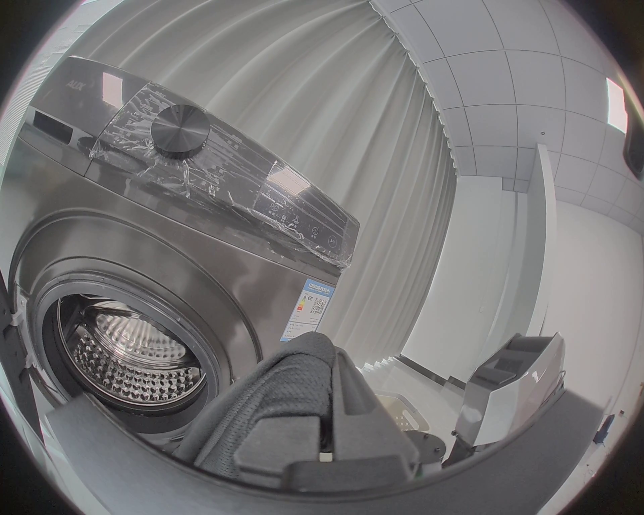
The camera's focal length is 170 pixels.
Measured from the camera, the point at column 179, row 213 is 5.6 inches away.
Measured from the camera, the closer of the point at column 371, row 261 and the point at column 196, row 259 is the point at column 196, row 259.
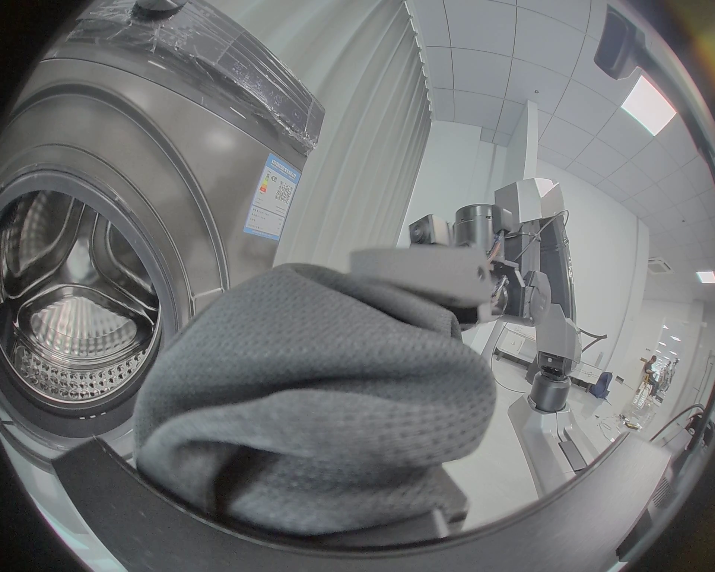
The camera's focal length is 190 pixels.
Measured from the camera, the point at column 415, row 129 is 62.7 inches away.
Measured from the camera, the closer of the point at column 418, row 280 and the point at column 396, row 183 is the point at column 418, row 280.
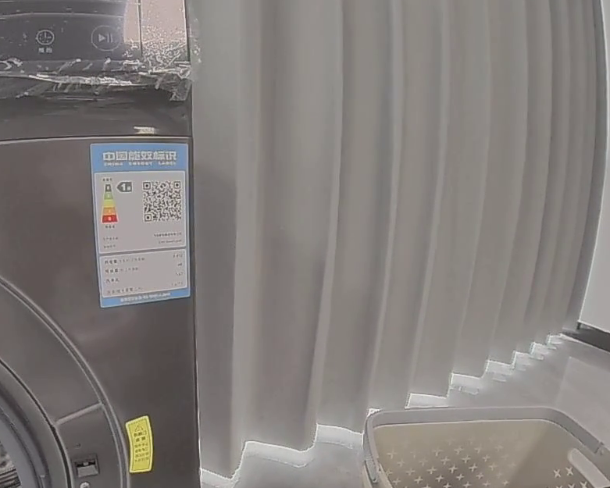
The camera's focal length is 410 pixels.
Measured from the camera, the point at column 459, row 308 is 49.4 inches away.
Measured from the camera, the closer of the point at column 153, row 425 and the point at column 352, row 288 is the point at column 153, row 425.
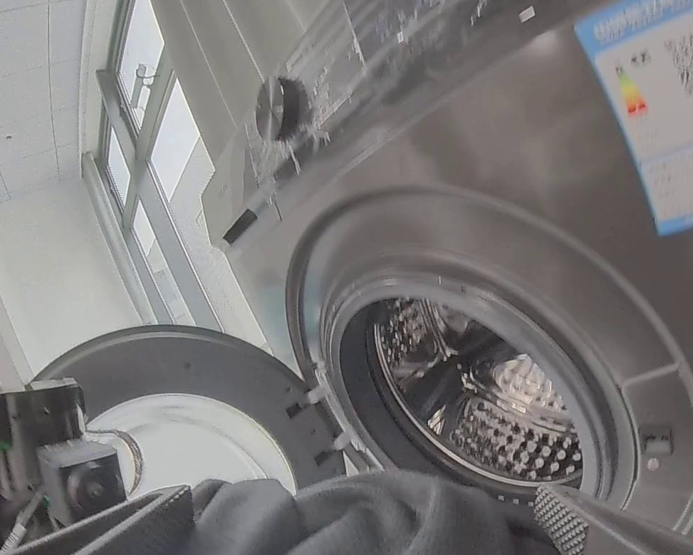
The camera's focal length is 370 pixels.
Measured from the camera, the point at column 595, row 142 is 6.0 inches away.
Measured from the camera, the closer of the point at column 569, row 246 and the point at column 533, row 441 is the point at column 569, row 246.
